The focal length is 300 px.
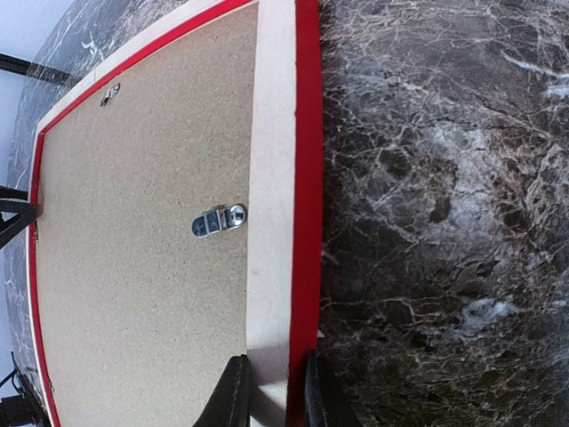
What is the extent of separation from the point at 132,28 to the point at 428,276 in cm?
25.3

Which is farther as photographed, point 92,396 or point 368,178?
point 92,396

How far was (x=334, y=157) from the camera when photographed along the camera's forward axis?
0.100 meters

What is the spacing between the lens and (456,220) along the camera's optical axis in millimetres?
78

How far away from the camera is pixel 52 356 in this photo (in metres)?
0.231

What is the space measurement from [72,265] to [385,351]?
0.215 m

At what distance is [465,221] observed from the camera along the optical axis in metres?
0.076

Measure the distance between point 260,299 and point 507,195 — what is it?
79mm

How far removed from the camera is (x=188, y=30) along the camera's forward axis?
0.441 ft

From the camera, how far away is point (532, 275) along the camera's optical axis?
0.064 meters

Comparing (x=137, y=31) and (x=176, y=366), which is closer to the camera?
(x=176, y=366)

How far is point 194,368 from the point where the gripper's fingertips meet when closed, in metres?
0.046

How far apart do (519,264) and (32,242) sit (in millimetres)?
383

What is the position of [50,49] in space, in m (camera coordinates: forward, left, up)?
(0.380, 0.400, 0.291)

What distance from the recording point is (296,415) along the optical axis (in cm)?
8.4

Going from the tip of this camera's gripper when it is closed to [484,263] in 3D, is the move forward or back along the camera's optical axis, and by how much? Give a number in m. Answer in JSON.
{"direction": "back", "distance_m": 0.021}

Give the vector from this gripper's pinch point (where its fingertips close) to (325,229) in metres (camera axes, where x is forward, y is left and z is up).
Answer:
(0.006, -0.016, 0.047)

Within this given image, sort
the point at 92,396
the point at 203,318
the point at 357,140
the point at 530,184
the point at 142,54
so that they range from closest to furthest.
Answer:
the point at 530,184 < the point at 357,140 < the point at 203,318 < the point at 142,54 < the point at 92,396

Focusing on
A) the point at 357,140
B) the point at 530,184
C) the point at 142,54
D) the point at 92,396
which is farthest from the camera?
the point at 92,396

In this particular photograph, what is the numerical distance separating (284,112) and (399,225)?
0.049 m

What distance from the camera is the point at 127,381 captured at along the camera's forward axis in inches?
5.78

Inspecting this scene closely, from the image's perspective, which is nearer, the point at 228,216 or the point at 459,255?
the point at 459,255

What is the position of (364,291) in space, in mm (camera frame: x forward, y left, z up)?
(92, -28, -24)

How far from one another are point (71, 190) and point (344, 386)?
0.224 metres

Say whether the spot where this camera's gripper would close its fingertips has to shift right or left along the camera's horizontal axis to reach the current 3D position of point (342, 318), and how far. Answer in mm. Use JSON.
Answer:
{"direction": "right", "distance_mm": 21}

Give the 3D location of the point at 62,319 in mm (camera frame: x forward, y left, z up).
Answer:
(205, 183, -90)

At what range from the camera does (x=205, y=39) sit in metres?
0.128
